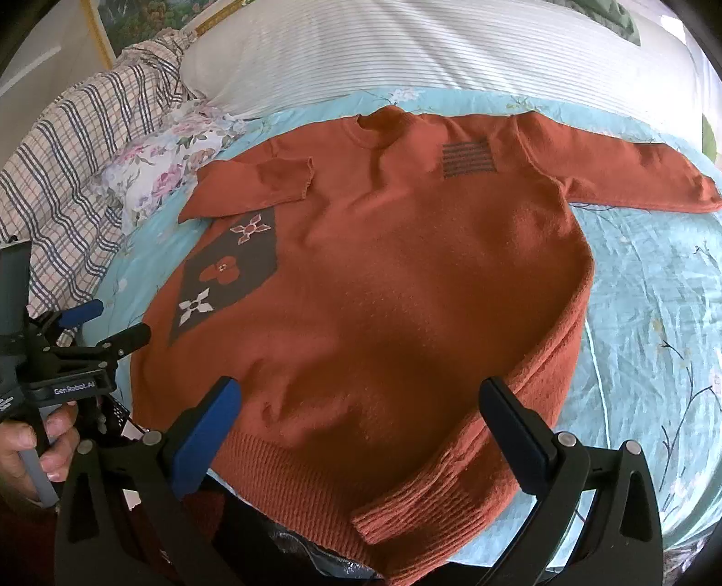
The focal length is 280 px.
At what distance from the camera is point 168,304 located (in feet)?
0.995

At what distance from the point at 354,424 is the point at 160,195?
0.717m

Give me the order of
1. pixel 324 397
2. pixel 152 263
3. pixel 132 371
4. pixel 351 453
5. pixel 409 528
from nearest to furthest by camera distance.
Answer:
pixel 409 528, pixel 351 453, pixel 324 397, pixel 132 371, pixel 152 263

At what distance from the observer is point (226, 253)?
332 millimetres

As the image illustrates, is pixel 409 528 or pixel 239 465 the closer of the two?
pixel 409 528

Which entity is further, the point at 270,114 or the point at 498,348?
the point at 270,114

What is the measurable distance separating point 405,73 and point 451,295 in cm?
53.3

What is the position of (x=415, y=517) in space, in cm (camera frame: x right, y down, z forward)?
(2.8, 11.4, 10.8)

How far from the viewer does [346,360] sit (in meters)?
0.197

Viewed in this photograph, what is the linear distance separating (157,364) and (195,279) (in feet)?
0.403

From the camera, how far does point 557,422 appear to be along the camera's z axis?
0.135 meters

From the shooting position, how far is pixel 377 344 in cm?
19.3

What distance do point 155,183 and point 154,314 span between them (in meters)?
0.456

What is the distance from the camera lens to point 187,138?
0.565m

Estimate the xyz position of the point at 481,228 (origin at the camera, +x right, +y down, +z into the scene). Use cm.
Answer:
(11.0, -5.9, 23.7)

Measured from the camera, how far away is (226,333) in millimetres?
244

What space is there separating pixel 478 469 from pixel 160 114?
39.96 inches

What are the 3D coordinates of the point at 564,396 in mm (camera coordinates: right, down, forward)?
(123, 62, 129)

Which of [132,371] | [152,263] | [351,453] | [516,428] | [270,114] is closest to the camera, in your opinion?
[516,428]

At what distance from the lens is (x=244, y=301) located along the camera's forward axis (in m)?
0.267

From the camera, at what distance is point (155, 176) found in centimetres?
52.8

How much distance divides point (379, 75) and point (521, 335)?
59.4 cm

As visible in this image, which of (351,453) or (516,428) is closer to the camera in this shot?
(516,428)
